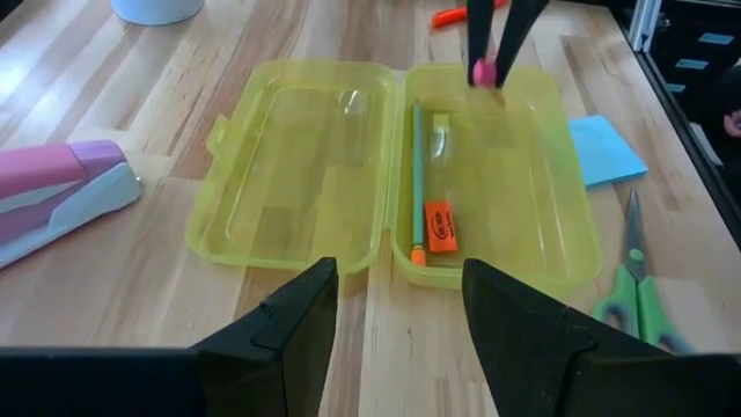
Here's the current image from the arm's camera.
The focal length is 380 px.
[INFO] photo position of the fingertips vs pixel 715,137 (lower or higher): lower
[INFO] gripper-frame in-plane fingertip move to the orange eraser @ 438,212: right 1.6 inches / down 1.8 inches
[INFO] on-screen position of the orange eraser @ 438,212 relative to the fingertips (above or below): above
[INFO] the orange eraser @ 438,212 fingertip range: 7.6 inches
